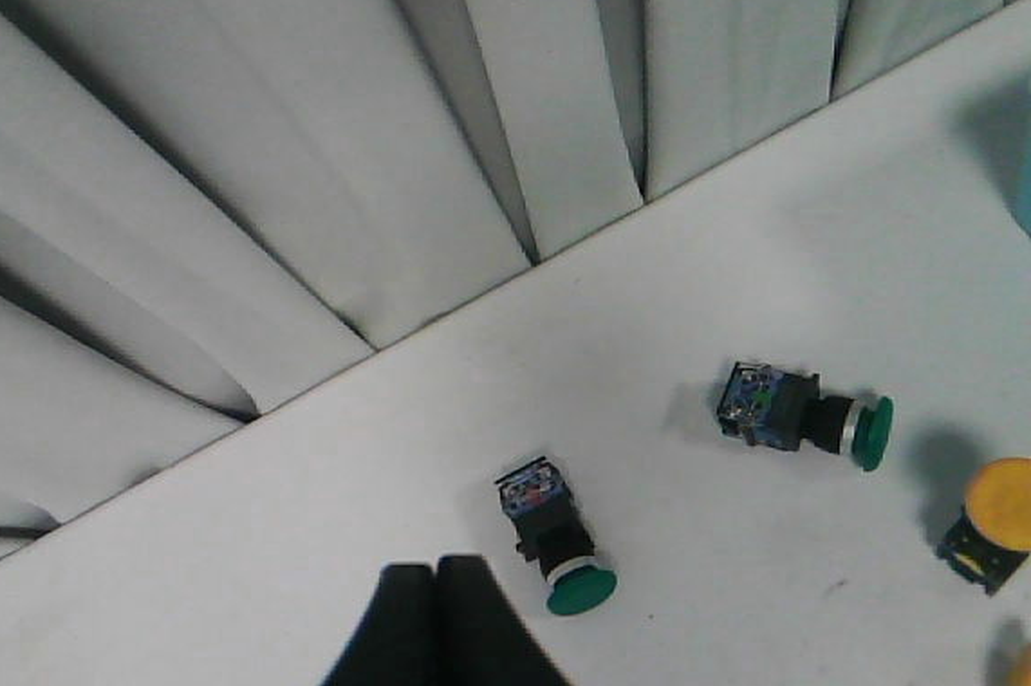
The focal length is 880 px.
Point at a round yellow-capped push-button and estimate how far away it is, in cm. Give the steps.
Pixel: (997, 500)
Edge pixels: (997, 461), (997, 544)
Size in the image = 544 - 461 = 83 px
Actual size ≈ 3.4 cm
Depth = focal length × actual size / size in the image = 880 × 3.4 / 83 = 36.0 cm
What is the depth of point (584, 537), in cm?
47.1
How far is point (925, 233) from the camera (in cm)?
49.6
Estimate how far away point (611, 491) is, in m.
0.50
